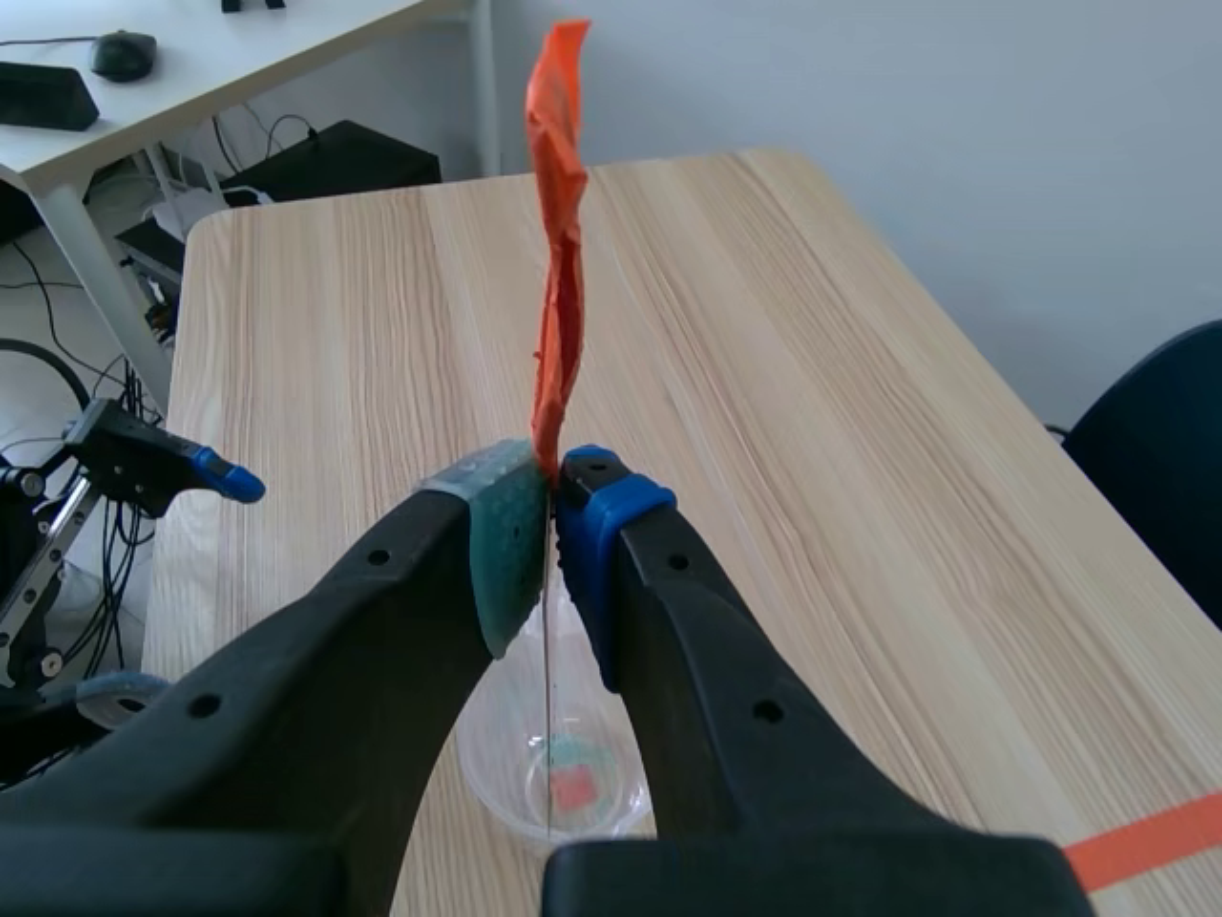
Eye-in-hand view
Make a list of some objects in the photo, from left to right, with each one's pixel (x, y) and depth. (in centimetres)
1. black computer mouse: [119, 56]; 79.2 cm
2. white desk: [210, 62]; 83.3 cm
3. black box: [346, 157]; 116.3 cm
4. clear plastic cup: [596, 786]; 37.3 cm
5. orange tape strip: [1104, 860]; 35.9 cm
6. dark blue chair: [1152, 444]; 56.8 cm

